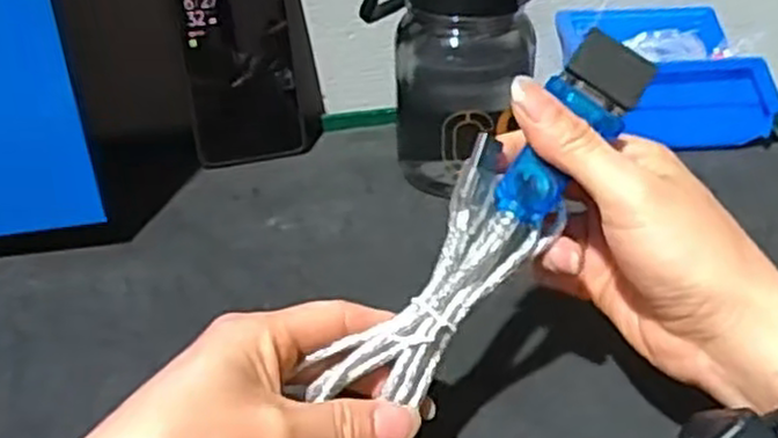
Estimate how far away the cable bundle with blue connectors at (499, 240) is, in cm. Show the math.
Endpoints: (607, 33), (319, 401)
True size ≈ 18.6 cm
Apparent size = √((607 − 319)² + (401 − 33)²) = 467 px
Focal length ≈ 820 px
Depth = focal length × true size ÷ apparent size = 820 × 18.6 ÷ 467 = 32.7 cm
